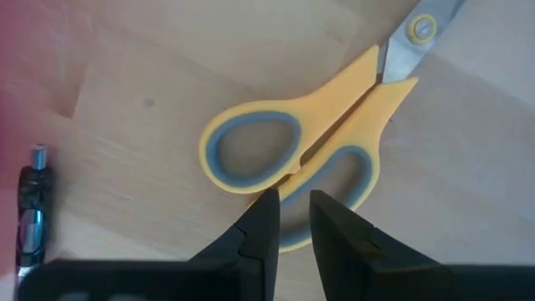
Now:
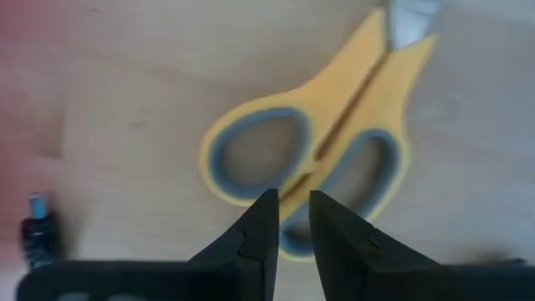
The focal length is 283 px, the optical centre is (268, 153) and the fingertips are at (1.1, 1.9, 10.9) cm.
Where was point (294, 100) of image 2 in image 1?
[291, 108]
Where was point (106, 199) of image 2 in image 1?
[104, 163]
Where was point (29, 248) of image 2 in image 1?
[24, 194]
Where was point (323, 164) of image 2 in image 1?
[306, 168]
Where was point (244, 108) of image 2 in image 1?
[247, 107]
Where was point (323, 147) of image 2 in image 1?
[309, 153]
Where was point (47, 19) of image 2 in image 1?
out of view
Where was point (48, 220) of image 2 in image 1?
[46, 172]
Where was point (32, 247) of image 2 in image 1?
[27, 194]
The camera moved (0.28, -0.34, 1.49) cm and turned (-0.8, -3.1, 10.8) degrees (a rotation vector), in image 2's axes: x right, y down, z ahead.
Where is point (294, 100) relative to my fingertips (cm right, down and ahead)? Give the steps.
Same point in image 1: (291, 108)
Lens distortion: small
Without the rotation = (291, 108) rotated by (0.8, 3.1, -10.8) degrees = (297, 99)
Shift in x = 297 − 294 = 3 px, too small to triangulate
Depth by eye ≈ 10.7 cm
Right of the camera = (x − centre x) × depth / focal length = (294 − 268) × 10.7 / 283 = 1.0 cm
Down from the camera = (y − centre y) × depth / focal length = (100 − 153) × 10.7 / 283 = -2.0 cm
Offset = (right, down, depth) − fingertips = (1.0, -2.0, 10.7) − (1.1, 1.9, 10.9) = (-0.1, -3.9, -0.2) cm
Between the fingers? no
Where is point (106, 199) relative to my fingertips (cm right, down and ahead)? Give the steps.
Same point in image 1: (104, 163)
Lens distortion: small
Without the rotation = (104, 163) rotated by (0.8, 3.1, -10.8) degrees = (128, 187)
Shift in x = 128 − 106 = 22 px
Pixels from centre = 128 − 268 = -140 px
Depth = (focal length × move right − pixels from centre × move ahead) / shift = (283 × 0.28 − (-140) × 1.49) / 22 = (79.24 − (-208.6)) / 22 = 287.84 / 22 = 13.1 cm
Right of the camera = (x − centre x) × depth / focal length = (106 − 268) × 13.1 / 283 = -7.5 cm
Down from the camera = (y − centre y) × depth / focal length = (199 − 153) × 13.1 / 283 = 2.1 cm
Offset = (right, down, depth) − fingertips = (-7.5, 2.1, 13.1) − (1.1, 1.9, 10.9) = (-8.6, 0.2, 2.2) cm
Between the fingers? no
